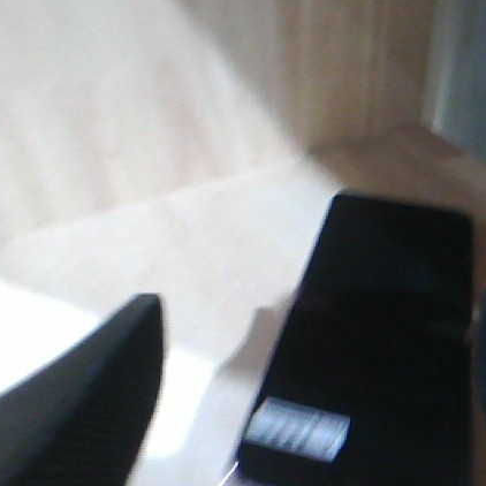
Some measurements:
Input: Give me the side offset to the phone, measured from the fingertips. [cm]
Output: Right: 1.6 cm.
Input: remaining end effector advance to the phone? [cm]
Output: 6.8 cm.
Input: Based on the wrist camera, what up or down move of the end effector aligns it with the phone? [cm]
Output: Down: 7.9 cm.
